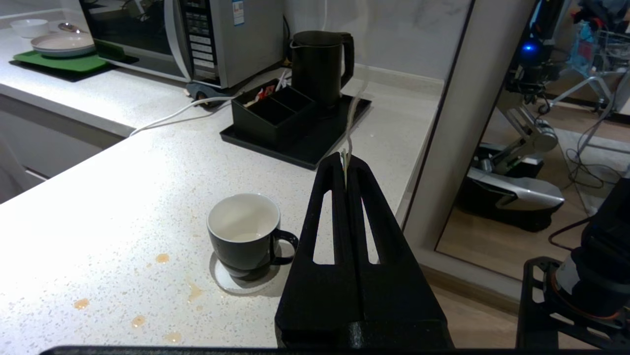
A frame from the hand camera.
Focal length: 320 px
**Ignoring how they appear in the image, which is smaller: the cup or the kettle?**
the cup

**From the camera's point of view, does the kettle need to move closer or farther to get to the cup?**
closer

**To get to the kettle, does the black tray at (305, 153) need to travel up or down in the frame?**
up

**If the robot picked up the black tray at (305, 153) and carried it over to the cup, would it move up or down in the image?**
down

